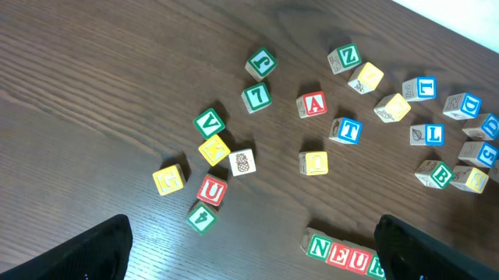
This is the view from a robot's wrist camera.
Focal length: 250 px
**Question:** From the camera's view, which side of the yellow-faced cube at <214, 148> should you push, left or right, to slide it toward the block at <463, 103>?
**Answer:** Left.

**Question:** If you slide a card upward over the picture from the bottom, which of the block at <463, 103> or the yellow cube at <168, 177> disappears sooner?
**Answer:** The yellow cube.

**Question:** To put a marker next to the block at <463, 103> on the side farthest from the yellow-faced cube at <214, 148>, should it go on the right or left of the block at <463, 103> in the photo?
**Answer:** Right.

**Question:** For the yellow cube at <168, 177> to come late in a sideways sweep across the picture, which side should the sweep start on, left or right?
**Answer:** Right.

